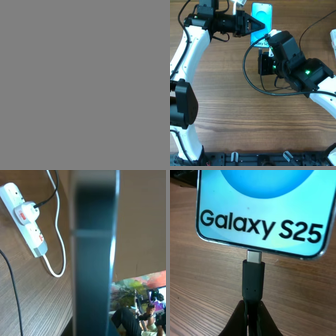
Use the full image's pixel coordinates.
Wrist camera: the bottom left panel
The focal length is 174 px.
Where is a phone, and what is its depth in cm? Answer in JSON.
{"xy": [93, 246], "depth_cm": 4.6}
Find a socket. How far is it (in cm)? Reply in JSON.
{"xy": [35, 237], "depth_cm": 48.4}
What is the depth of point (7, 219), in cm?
43.2
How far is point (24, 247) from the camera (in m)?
0.469
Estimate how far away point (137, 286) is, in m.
2.518
